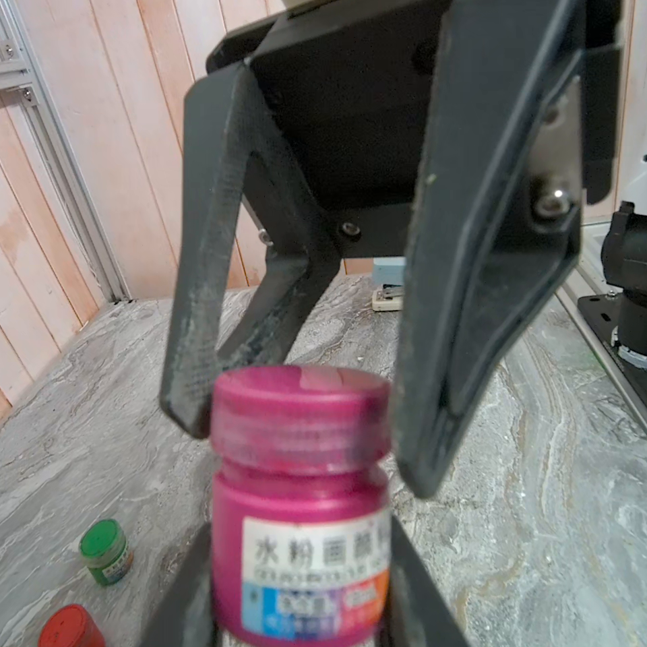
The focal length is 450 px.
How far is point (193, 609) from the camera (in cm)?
7.2
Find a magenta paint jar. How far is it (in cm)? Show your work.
Location: (298, 420)
Opposite edges: (213, 511), (388, 509)
Size in the image = √((388 - 213)² + (511 - 509)²) = 175 px
True size ≈ 2.8 cm
Depth = focal length · true size / size in the image = 450 · 2.8 / 175 = 7.2 cm
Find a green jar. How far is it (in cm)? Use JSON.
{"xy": [104, 546], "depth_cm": 35.8}
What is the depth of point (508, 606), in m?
0.29
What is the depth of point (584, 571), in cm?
30.1
